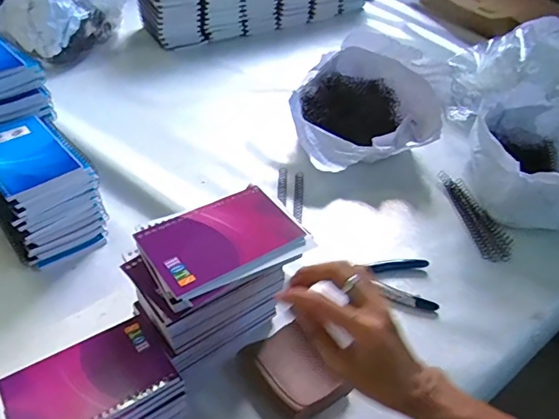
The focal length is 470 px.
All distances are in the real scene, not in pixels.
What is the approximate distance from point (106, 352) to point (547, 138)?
2.277 ft

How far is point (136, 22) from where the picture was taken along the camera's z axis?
107.0 cm

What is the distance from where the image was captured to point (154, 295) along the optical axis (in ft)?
1.334

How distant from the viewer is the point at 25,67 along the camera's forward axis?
56.4 centimetres

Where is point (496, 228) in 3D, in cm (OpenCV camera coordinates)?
(30.7, 2.7, 66.0)

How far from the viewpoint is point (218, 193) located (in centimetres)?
67.1

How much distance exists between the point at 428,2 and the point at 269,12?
51.4cm

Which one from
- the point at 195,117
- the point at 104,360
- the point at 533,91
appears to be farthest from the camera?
the point at 195,117

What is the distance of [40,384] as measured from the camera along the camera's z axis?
0.396m

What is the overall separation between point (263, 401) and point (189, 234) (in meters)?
0.174

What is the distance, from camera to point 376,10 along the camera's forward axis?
1.289m

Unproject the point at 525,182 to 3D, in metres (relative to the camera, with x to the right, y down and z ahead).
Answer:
(0.322, -0.036, 0.611)

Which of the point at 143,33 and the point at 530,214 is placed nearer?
the point at 530,214

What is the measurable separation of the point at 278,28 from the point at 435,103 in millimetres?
526

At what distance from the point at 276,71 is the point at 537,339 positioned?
2.283 ft

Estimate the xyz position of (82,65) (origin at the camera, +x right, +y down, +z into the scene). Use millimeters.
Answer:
(-390, -284, 924)

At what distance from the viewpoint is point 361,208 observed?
26.91 inches

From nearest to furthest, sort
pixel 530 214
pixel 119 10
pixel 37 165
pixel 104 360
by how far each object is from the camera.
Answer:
pixel 104 360, pixel 37 165, pixel 530 214, pixel 119 10

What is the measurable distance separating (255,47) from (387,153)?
55.7 centimetres

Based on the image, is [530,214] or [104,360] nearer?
[104,360]

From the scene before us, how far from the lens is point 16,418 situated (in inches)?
14.78

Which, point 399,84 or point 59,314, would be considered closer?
point 59,314

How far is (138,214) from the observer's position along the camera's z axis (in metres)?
0.617
